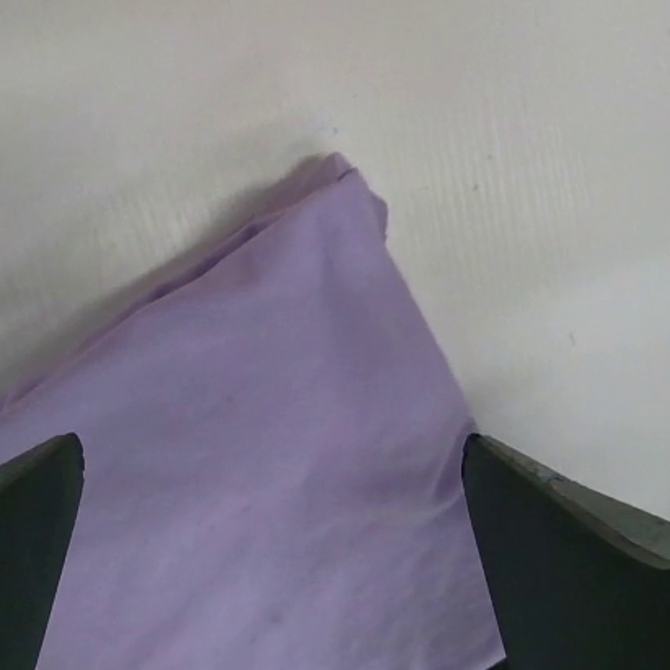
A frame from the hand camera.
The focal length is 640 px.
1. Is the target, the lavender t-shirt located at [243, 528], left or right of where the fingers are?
left
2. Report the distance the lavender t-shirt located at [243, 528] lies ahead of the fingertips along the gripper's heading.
about 5.3 centimetres
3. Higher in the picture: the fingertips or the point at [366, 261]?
the point at [366, 261]
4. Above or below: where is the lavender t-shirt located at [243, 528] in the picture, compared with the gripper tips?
below
